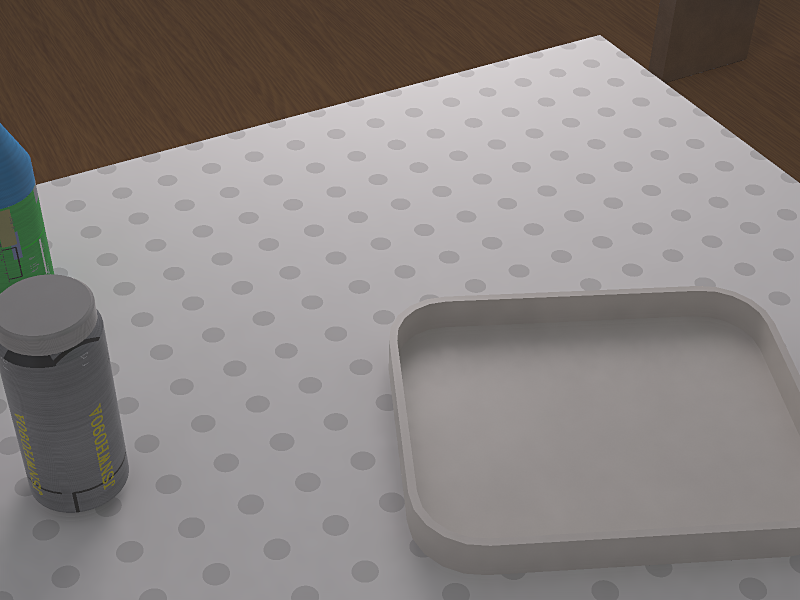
How far into the scene is the tray @ column 596, row 429, counting from the camera (mm)? Digits only. 840
Which one is closer to the lens, the surface at column 727, row 360 or the jar @ column 61, row 393, in this image? jar @ column 61, row 393
Less than 770 millimetres from the camera: is that where the surface at column 654, row 240 is? Write 1 for yes and 0 for no. 0
From the camera, how far is the surface at column 335, row 75 (mm)? Digits only. 2457
Which is closest to the camera between the surface at column 775, row 116 and the surface at column 596, row 493? surface at column 596, row 493
